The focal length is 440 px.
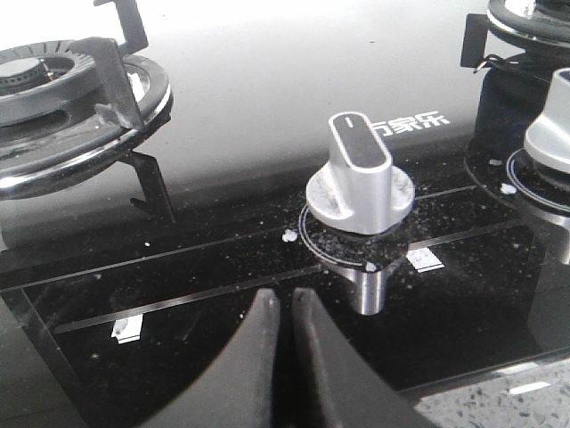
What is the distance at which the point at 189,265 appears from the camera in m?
0.183

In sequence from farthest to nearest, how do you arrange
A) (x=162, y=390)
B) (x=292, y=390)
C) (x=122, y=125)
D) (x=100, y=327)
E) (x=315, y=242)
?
1. (x=122, y=125)
2. (x=315, y=242)
3. (x=100, y=327)
4. (x=162, y=390)
5. (x=292, y=390)

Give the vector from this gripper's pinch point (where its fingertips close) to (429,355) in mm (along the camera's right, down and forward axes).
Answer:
(45, 17, 22)

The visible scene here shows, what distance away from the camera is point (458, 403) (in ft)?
0.412

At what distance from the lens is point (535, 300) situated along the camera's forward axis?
0.150 m

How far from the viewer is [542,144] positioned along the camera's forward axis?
7.61 inches

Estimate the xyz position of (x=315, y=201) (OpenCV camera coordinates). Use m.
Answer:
(0.013, 0.002, 0.181)

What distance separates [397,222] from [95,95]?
0.722 feet

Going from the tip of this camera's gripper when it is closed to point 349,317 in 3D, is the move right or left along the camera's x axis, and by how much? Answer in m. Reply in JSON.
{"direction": "right", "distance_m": 0.023}

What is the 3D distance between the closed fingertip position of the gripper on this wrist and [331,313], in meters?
0.043

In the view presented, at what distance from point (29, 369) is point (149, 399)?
0.047 meters

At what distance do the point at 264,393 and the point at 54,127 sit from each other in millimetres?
264

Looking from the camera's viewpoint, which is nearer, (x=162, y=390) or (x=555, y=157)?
(x=162, y=390)

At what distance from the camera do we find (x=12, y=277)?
189 millimetres

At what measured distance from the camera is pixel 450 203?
0.634 feet

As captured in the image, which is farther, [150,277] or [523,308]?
[150,277]

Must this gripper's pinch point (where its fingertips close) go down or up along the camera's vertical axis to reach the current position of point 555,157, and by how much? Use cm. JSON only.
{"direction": "up", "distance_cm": 4.9}

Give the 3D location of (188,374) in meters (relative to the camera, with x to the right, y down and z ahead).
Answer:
(-0.031, 0.058, 0.143)

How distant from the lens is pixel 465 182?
20.4 cm

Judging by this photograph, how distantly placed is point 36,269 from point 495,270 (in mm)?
187

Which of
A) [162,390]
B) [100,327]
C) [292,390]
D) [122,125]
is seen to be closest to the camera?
[292,390]

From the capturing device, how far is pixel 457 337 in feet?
0.466

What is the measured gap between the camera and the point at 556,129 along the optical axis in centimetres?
19.0

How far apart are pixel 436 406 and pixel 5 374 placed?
0.141 meters

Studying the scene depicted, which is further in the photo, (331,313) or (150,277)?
(150,277)

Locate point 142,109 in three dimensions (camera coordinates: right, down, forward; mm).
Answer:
(-94, -57, 290)

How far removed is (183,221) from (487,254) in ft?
0.428
